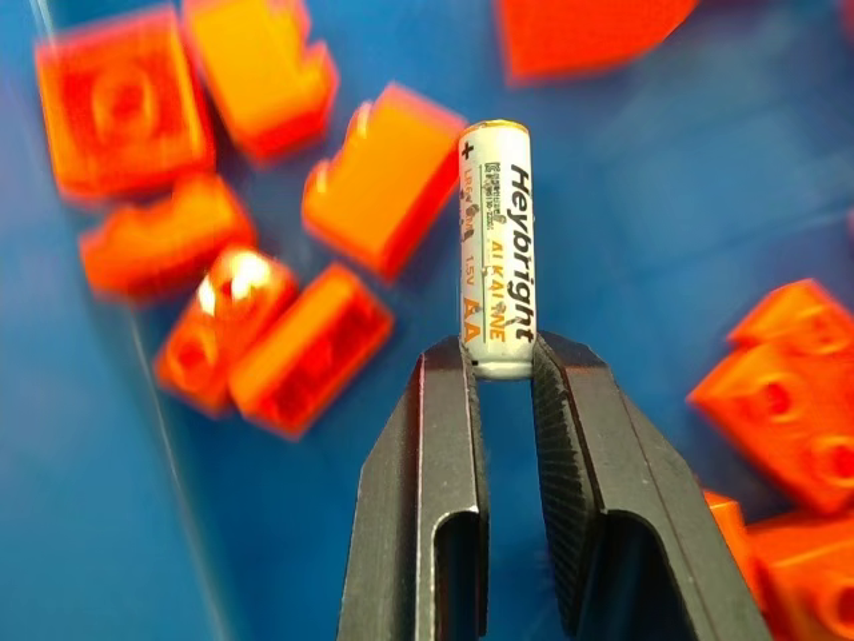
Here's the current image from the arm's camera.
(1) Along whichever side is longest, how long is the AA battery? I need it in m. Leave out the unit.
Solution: 0.050
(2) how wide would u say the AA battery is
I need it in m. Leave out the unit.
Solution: 0.013
